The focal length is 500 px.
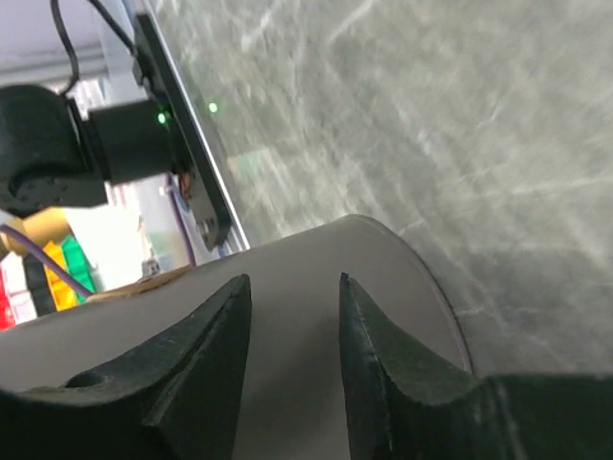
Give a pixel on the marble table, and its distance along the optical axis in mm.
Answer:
(505,89), 121 mm

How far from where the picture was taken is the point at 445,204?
15.3cm

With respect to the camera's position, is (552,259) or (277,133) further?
(277,133)

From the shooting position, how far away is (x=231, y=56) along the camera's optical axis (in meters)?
0.276

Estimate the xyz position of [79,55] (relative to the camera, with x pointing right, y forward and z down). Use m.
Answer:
(-0.304, 0.667, -0.234)

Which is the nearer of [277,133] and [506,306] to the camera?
[506,306]

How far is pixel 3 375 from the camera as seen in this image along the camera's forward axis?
0.134 meters

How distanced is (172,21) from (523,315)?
321 millimetres

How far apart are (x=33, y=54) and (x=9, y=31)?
43 mm

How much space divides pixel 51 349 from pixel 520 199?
0.134 m

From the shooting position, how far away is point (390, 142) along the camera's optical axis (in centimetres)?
16.9

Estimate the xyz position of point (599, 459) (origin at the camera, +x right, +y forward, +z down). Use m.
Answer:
(0.018, 0.030, 0.014)

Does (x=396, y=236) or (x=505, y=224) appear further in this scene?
(x=396, y=236)

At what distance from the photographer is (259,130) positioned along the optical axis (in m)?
0.272

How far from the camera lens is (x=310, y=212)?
24.5 cm

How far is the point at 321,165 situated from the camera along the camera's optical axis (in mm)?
219

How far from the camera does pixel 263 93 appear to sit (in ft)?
0.829

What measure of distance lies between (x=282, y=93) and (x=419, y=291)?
11.8 cm
